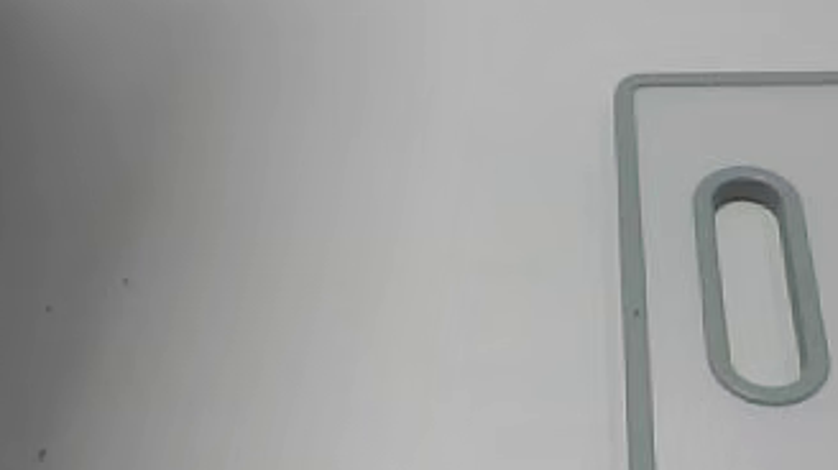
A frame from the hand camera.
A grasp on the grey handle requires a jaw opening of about 1.5 inches.
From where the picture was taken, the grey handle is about 18.7 inches away.
